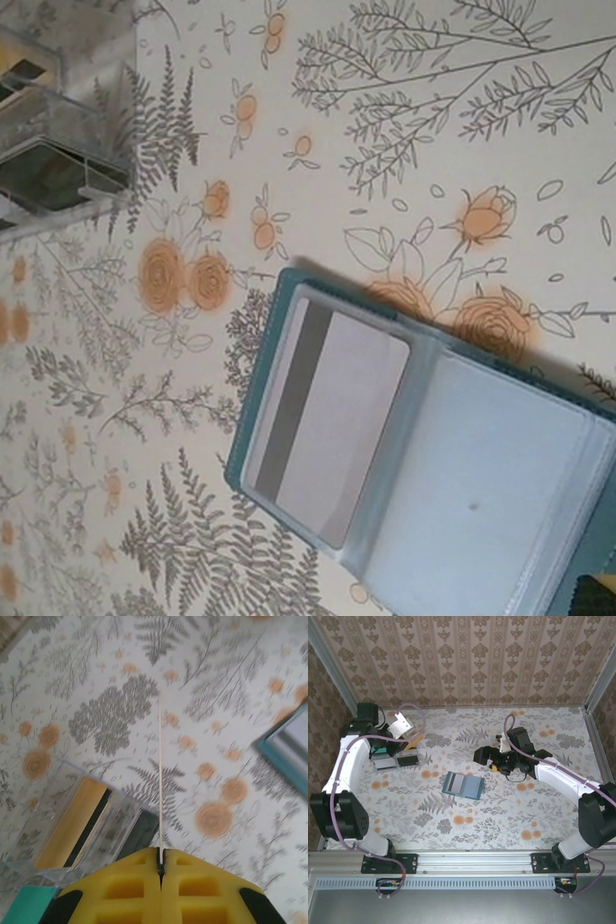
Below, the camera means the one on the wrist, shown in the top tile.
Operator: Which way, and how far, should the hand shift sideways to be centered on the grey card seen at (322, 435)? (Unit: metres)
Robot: right: 0.04 m
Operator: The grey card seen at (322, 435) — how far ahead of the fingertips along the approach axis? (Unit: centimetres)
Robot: 16 cm
